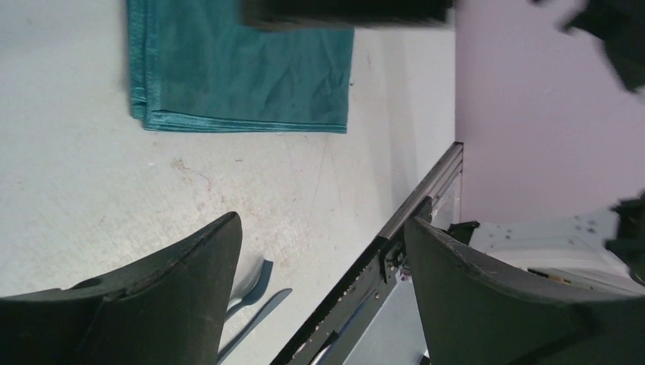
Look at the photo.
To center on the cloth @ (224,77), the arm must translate left.
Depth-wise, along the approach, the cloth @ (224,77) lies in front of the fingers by 15 cm.
